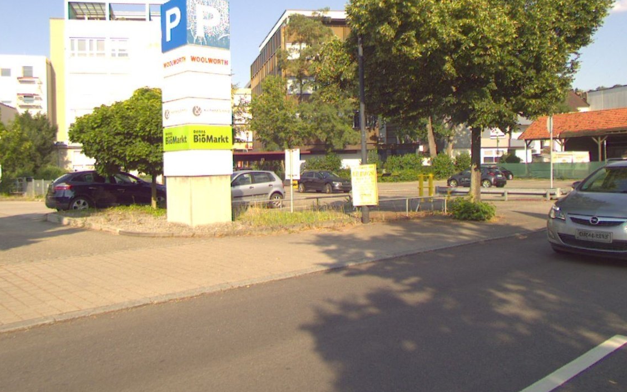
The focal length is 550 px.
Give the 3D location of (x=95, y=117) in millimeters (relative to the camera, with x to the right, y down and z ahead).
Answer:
(-5639, -1947, 13695)

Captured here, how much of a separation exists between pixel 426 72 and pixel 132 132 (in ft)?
24.0

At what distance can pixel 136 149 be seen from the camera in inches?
529

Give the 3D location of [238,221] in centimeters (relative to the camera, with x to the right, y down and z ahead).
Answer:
(-154, 51, 1123)

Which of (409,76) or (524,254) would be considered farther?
(409,76)

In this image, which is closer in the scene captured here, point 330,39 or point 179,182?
point 179,182

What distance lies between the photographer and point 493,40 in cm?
1056

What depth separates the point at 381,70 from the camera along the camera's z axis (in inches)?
577

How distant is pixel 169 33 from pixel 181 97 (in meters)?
1.34

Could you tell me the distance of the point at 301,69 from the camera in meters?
64.4

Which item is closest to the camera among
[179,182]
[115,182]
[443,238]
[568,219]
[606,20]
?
[568,219]

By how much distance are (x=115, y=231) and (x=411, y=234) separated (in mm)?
5850

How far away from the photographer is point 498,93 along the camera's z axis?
12.7 meters

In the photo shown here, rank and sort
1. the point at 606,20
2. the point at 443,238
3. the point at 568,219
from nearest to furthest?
the point at 568,219 → the point at 443,238 → the point at 606,20

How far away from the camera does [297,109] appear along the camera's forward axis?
64.6 m

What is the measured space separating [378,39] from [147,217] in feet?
21.8

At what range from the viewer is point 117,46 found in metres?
53.8

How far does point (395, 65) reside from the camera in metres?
12.9

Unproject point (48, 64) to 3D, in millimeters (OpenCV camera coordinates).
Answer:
(-34228, -16239, 67301)

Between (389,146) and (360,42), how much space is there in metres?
58.0

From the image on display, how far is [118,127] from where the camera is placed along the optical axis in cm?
1349

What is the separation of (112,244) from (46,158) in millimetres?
43727

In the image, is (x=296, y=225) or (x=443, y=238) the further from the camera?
(x=296, y=225)
